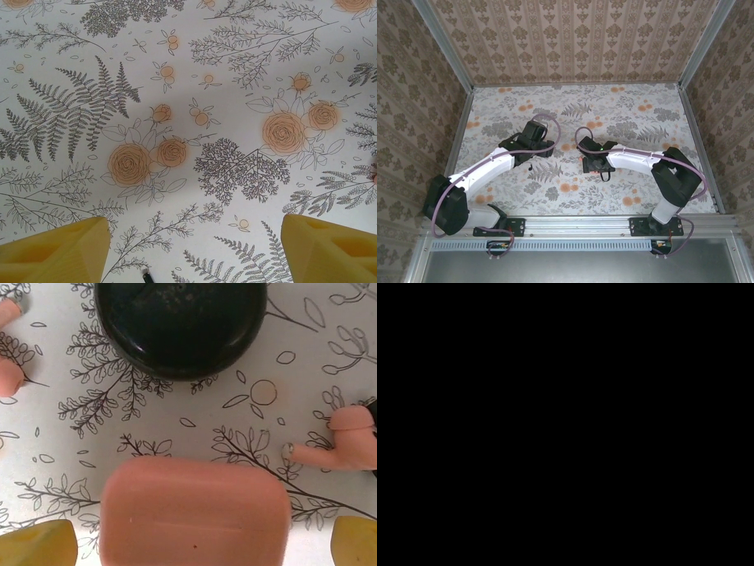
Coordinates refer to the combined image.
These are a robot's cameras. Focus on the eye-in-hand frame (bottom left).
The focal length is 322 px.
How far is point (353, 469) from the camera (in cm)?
10.6
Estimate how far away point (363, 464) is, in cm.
10.2
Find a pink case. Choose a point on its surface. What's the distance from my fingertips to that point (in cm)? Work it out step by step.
Where the fingertips would meet: at (204, 532), depth ≈ 9.3 cm
Pink case: at (193, 517), depth ≈ 9.0 cm
Forward = object depth − fingertip depth = 9.0 − 9.3 = -0.3 cm
Right of the fingertips ≈ -0.3 cm
Down from the fingertips ≈ -0.5 cm
Total distance = √(forward² + right² + down²) = √((-0.3)² + (-0.3)² + (-0.5)²) = 0.7 cm
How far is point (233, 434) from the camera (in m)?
0.111
